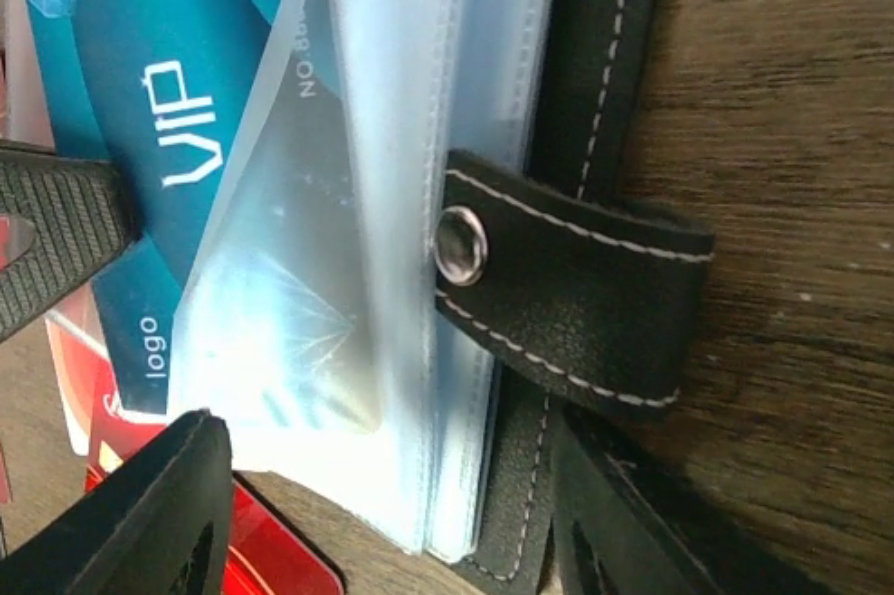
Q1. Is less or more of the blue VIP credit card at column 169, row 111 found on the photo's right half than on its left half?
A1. Less.

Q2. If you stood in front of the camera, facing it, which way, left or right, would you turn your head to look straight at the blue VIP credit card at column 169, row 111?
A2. Right.

